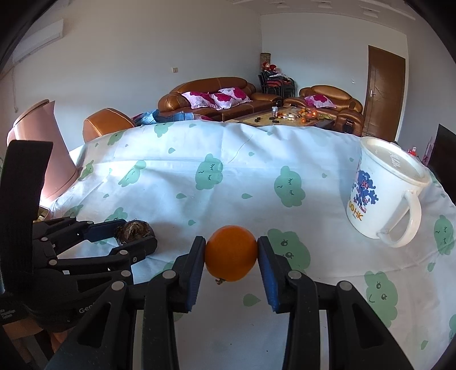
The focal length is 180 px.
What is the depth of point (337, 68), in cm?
240.9
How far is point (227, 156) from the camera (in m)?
0.269
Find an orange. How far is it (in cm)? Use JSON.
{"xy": [231, 249], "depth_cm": 10.5}
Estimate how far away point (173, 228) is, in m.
0.187
